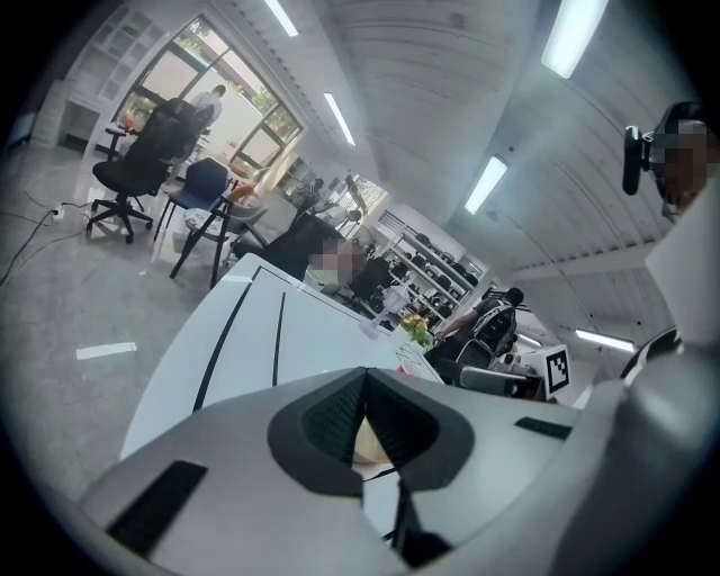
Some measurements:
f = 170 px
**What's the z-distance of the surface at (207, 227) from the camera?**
0.841 metres or so.

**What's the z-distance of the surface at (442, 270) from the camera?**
3.277 metres or so.

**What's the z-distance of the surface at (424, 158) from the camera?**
2.264 metres or so.

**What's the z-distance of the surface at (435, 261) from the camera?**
3.263 metres or so.

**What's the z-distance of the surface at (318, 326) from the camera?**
0.369 metres or so.

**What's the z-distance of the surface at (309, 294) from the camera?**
0.475 metres or so.

